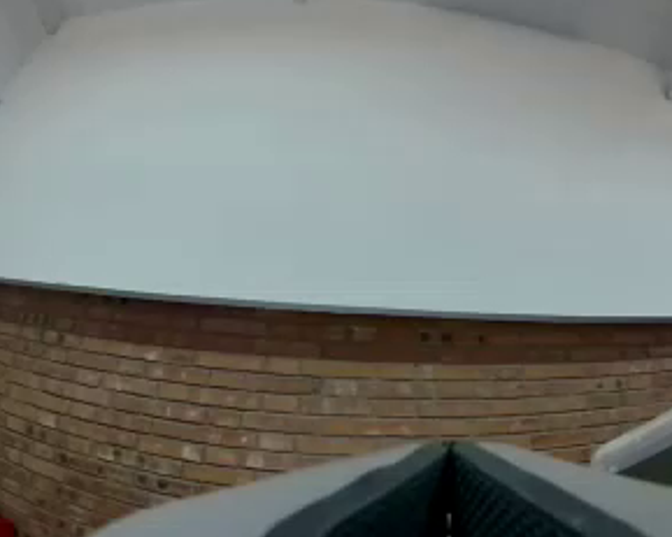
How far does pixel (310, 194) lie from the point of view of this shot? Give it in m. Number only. 1.161
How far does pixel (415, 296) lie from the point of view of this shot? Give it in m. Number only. 0.998
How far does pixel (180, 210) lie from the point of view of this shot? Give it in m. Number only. 1.189
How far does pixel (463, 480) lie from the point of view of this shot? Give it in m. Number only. 0.089
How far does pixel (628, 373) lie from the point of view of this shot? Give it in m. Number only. 0.933
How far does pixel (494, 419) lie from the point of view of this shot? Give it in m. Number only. 0.958
